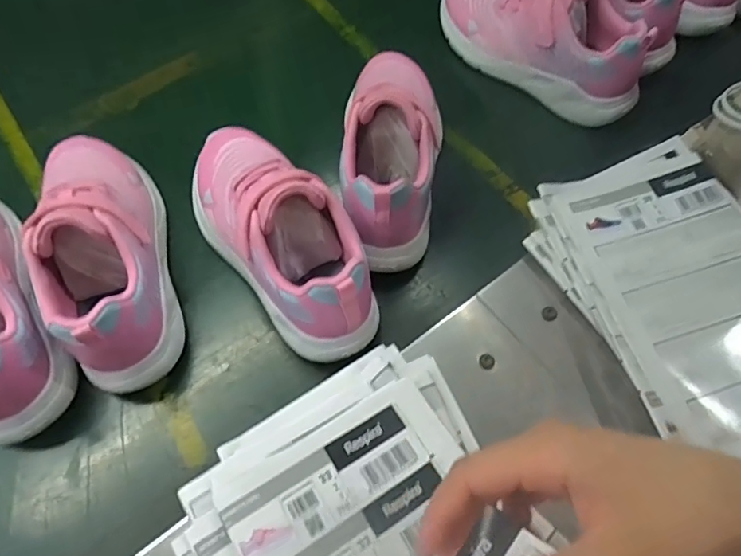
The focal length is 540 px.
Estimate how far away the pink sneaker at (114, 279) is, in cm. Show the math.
Edge pixels: (79, 134), (123, 393)
Real size parallel to the image plane ≈ 20.2 cm
Size in pixels = √((123 − 79)² + (393 − 134)²) = 263 px
Depth = focal length × real size / size in pixels = 540 × 20.2 / 263 = 41.5 cm
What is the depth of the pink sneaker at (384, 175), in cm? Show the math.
Edge pixels: (400, 52), (378, 272)
Real size parallel to the image plane ≈ 18.7 cm
Size in pixels = √((400 − 378)² + (272 − 52)²) = 221 px
Depth = focal length × real size / size in pixels = 540 × 18.7 / 221 = 45.7 cm
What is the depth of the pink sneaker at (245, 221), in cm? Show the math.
Edge pixels: (207, 135), (369, 343)
Real size parallel to the image plane ≈ 20.6 cm
Size in pixels = √((369 − 207)² + (343 − 135)²) = 264 px
Depth = focal length × real size / size in pixels = 540 × 20.6 / 264 = 42.1 cm
